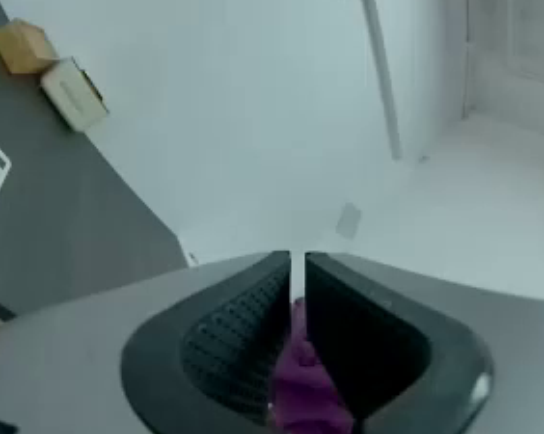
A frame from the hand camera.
Question: Give the depth of the spot at pixel (80, 180) relative to the camera. Give it in centimetres.
Answer: 69.4

Question: Give the depth of the spot at pixel (371, 218) relative to the camera. Give it in centimetres.
Answer: 194.1

Question: Give the depth of the spot at pixel (371, 203) relative to the camera. Give it in centimetres.
Answer: 199.6

Question: Give the depth of the spot at pixel (66, 47) relative to the camera. Give it in centimetres.
Answer: 71.5

Question: Give the depth of the spot at pixel (326, 24) relative to the camera. Give it in centimetres.
Answer: 109.4

Question: Give the depth of the spot at pixel (182, 122) relative to the camera. Give it in centimetres.
Answer: 105.6

Question: Depth to the spot at pixel (440, 147), please. Give it in centimetres.
Answer: 203.6

Question: How far apart, point to point, are the spot at pixel (440, 147) and the spot at pixel (182, 122), in centimetres?
Answer: 194.5

